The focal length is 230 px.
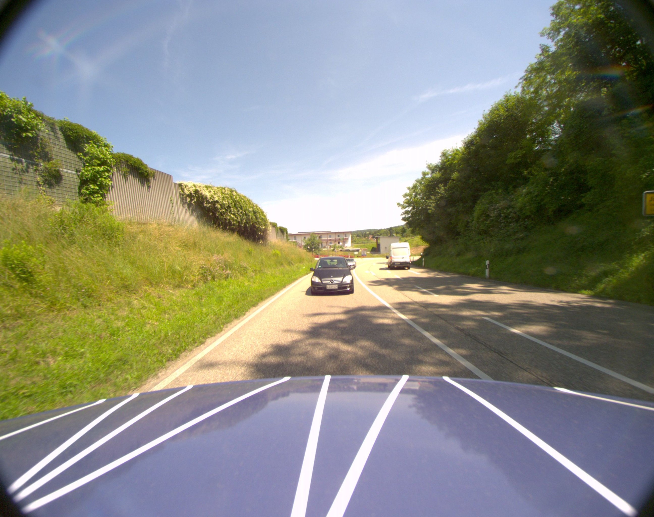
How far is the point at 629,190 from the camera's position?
8.67 meters

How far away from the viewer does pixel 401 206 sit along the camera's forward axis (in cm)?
4245

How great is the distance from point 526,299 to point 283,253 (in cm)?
2220

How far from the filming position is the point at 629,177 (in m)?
8.87

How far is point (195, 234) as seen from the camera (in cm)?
1400

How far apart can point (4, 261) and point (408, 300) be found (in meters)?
9.56

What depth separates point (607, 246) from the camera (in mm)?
8831

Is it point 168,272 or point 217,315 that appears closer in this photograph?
point 217,315

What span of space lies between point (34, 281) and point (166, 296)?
9.81 feet

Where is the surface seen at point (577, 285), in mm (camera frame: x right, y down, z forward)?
(9208, 898, 8484)

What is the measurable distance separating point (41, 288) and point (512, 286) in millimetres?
14884

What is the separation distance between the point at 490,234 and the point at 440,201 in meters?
8.29

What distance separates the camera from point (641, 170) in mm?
7780

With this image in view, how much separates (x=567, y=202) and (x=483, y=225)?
20.0 ft

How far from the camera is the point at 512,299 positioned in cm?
762

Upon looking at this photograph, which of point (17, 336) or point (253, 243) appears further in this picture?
point (253, 243)

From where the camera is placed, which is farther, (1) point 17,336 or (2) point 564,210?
(2) point 564,210

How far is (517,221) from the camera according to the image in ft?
54.5

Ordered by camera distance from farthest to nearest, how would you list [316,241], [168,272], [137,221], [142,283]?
[316,241] > [137,221] > [168,272] > [142,283]

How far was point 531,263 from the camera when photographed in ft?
38.5

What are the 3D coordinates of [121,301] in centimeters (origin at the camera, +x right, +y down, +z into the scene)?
(-528, 102, 587)

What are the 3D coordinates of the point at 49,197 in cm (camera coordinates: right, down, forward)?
(-1075, -243, 885)

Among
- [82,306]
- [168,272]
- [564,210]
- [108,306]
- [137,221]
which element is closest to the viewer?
[82,306]
